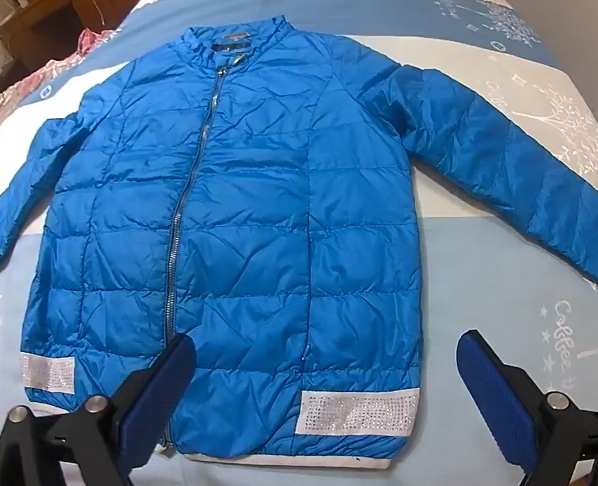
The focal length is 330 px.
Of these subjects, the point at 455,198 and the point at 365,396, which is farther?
the point at 455,198

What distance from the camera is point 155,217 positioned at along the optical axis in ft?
1.01

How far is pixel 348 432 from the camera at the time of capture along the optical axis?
9.00 inches

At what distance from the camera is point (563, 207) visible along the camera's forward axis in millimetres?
293

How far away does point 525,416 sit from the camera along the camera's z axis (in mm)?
59

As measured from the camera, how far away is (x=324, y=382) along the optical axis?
245 millimetres

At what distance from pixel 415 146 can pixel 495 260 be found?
14.6 centimetres

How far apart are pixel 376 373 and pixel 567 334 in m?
0.22

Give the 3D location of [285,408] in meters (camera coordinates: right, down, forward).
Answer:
(-0.013, 0.134, 0.240)

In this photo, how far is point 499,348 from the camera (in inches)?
10.03

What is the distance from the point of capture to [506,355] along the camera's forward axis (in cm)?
25.1

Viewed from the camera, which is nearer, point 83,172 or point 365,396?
point 365,396

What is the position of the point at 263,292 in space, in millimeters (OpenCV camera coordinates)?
(-31, 42, 276)

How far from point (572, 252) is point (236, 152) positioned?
0.40m

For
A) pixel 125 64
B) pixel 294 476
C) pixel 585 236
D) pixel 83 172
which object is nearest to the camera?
pixel 294 476

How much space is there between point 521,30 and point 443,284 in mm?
644

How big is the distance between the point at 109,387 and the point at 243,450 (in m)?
0.14

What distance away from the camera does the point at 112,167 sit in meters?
0.35

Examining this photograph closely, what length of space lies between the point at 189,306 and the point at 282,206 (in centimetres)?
12.6

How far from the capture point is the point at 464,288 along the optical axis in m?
0.28

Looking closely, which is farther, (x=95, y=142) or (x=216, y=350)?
(x=95, y=142)

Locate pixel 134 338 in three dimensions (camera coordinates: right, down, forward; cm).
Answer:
(-15.2, 8.7, 26.3)

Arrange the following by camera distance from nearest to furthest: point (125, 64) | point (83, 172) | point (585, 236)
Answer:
point (585, 236) < point (83, 172) < point (125, 64)
